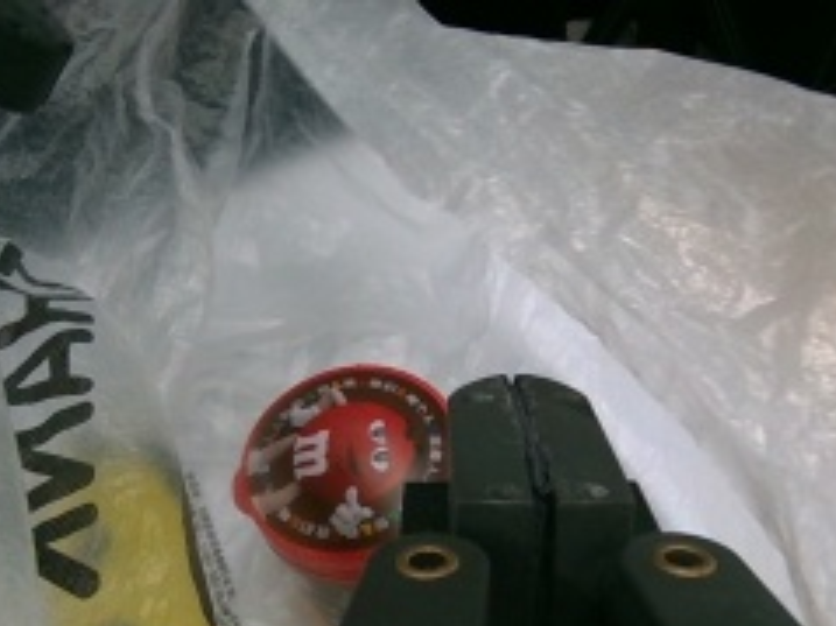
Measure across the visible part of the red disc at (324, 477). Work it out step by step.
Real size ≈ 6.4 cm
Edges: (269, 542), (413, 375)
Size in the image = √((413 - 269)² + (542 - 375)²) = 221 px
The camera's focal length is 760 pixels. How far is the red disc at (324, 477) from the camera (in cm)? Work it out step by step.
Depth = focal length × real size / size in the image = 760 × 6.4 / 221 = 22.0 cm
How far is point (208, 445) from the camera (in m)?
0.307
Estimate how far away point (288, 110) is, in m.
0.418
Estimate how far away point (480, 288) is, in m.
0.350
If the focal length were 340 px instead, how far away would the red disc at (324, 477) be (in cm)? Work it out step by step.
Depth = focal length × real size / size in the image = 340 × 6.4 / 221 = 9.8 cm
